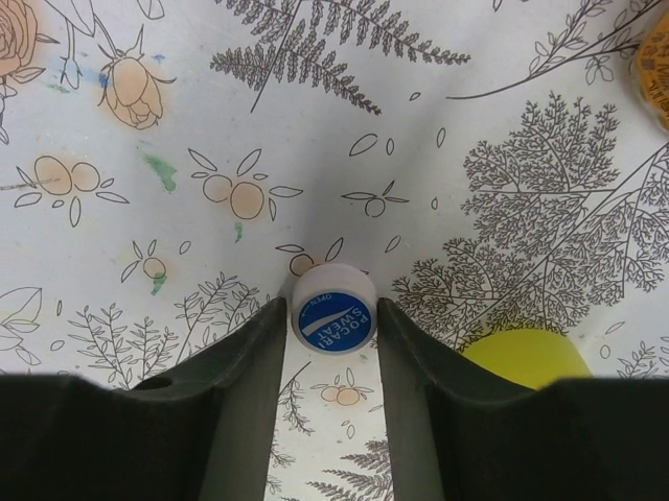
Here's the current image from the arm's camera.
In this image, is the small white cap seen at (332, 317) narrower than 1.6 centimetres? No.
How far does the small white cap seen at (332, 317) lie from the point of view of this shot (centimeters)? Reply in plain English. 13.8 centimetres from the camera.
